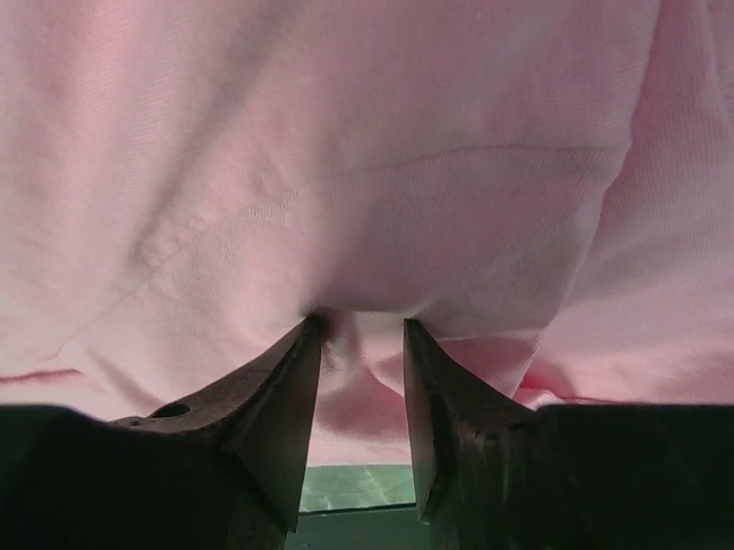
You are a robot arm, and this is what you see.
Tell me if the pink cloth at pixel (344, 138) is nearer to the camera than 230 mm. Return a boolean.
true

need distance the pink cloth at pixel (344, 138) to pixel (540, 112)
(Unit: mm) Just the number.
41

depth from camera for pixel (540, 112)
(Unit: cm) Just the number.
9.1

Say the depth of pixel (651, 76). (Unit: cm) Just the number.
8.5

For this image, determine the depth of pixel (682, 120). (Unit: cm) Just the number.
8.9

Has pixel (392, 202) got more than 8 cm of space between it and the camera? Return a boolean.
true

